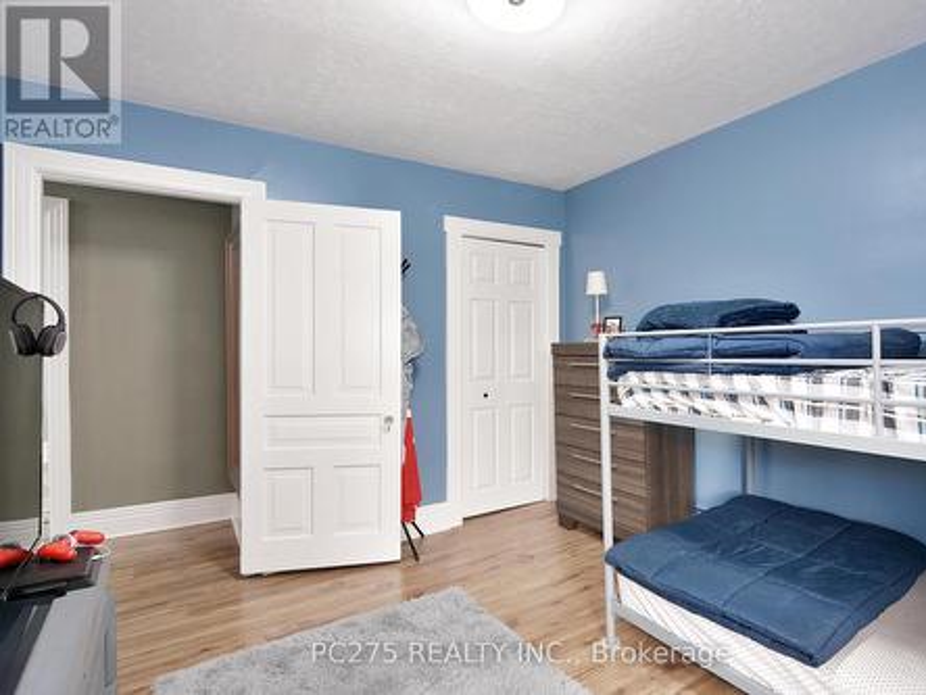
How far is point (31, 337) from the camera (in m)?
1.357
